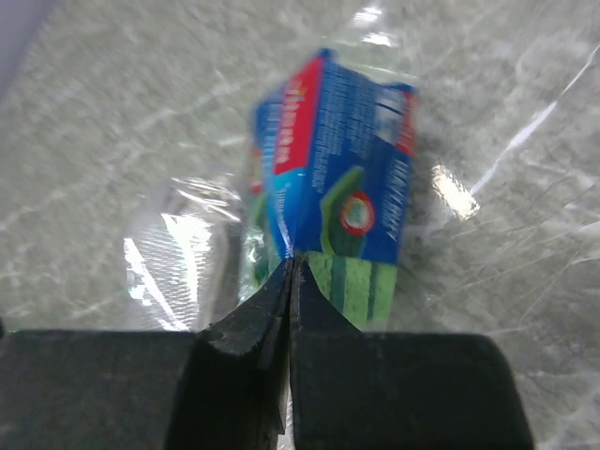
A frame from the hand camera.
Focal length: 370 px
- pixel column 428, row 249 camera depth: 22.1 centimeters
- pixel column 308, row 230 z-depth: 14.9 centimeters
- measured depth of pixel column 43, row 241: 40.6 centimeters
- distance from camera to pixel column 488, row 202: 20.8 centimeters
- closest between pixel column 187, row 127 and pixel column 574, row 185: pixel column 574, row 185
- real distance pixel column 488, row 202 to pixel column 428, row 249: 4.3 centimeters
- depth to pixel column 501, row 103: 20.8 centimeters
